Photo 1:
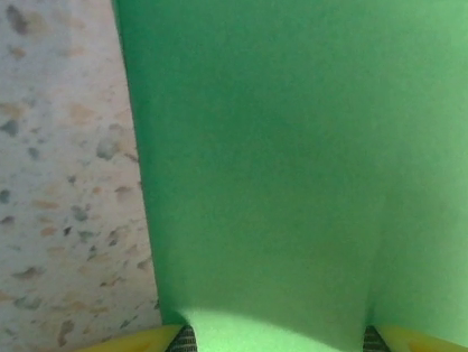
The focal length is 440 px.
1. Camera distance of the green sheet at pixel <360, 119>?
Maybe 8.6 cm.
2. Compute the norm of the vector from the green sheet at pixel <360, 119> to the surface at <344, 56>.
Best guess: 1.3 cm.
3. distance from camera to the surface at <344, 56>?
It's about 8.2 cm away.
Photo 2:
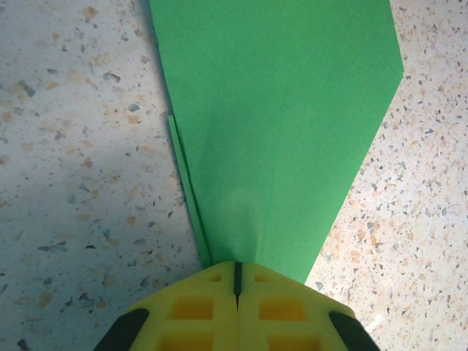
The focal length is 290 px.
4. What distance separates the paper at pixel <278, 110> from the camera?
Maybe 10.0 cm.
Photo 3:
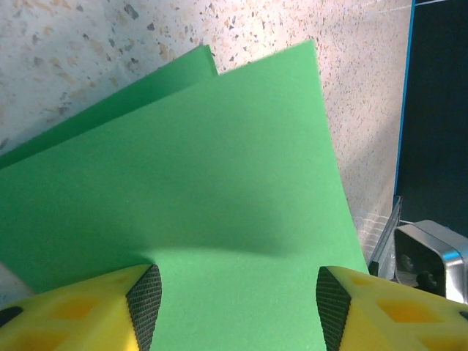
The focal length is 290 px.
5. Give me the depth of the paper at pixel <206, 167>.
Looks like 9.8 cm.
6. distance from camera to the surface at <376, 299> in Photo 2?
The depth is 11.6 cm.
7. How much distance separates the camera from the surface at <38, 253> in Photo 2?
That's 7.6 cm.
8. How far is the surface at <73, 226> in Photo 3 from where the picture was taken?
7.7 cm or so.
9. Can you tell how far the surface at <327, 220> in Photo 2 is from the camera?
Depth: 10.9 cm.
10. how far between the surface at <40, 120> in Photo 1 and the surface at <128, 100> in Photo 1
Around 1.3 cm.
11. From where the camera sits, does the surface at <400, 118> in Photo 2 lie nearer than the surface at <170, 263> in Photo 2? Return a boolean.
false
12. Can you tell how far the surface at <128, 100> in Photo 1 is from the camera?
7.3 cm or so.
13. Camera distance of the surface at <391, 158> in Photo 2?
Estimated at 12.1 cm.
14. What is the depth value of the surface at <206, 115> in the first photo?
Roughly 7.8 cm from the viewpoint.
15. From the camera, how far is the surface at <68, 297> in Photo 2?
The camera is 7.8 cm from the surface at <68, 297> in Photo 2.
